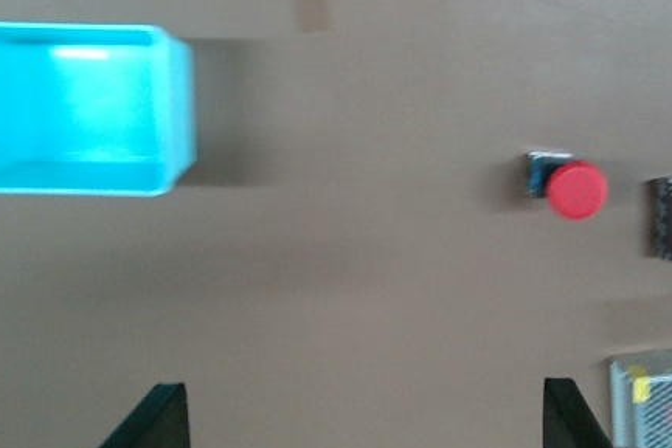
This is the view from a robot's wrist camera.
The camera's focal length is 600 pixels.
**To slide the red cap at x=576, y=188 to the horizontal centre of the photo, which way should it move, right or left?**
left

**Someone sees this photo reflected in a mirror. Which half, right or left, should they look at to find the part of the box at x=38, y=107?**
right

